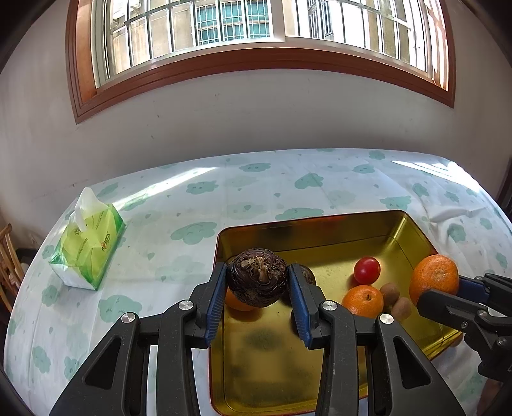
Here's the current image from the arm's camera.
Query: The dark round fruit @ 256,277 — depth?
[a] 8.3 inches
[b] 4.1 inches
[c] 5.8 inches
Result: [b]
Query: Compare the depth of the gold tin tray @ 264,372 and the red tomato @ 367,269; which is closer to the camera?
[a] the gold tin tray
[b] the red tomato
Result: [a]
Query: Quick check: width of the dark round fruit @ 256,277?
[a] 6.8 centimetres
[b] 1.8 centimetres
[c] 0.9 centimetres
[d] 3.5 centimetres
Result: [d]
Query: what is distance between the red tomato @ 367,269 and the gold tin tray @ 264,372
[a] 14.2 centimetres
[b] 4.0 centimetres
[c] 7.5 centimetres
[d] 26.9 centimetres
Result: [a]
